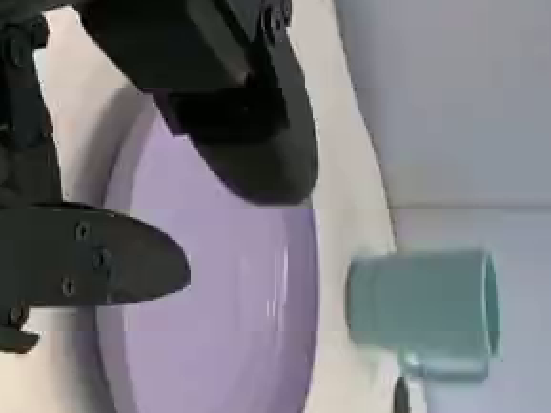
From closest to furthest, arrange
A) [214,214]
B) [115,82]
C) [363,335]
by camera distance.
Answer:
[115,82] < [214,214] < [363,335]

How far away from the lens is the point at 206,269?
35.6cm

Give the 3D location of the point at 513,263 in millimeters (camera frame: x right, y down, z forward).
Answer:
(197, 47, 663)

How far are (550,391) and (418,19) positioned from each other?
0.357 metres

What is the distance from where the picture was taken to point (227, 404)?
372 millimetres

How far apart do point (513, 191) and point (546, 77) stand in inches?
3.96

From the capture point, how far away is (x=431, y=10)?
57.8 cm

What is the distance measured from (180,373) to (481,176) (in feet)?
1.253

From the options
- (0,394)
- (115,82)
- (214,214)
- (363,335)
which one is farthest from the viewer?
(363,335)

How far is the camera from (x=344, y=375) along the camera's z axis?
1.834ft

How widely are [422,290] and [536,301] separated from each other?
0.575 feet

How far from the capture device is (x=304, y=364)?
16.38 inches

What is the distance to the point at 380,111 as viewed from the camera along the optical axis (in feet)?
2.088

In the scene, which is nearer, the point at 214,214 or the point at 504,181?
the point at 214,214

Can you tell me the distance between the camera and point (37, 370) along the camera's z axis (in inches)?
9.60

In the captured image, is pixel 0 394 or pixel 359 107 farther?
pixel 359 107

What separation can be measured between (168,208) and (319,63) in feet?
0.853

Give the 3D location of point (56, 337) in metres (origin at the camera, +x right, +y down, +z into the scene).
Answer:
(-0.075, 0.045, 0.253)

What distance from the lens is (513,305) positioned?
68.4cm

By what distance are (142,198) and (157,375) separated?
0.241 feet

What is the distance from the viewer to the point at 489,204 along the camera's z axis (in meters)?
0.644

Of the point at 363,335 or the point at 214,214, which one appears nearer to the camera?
the point at 214,214

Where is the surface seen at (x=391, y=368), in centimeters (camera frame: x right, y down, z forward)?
(9.8, 14.0, 68.2)
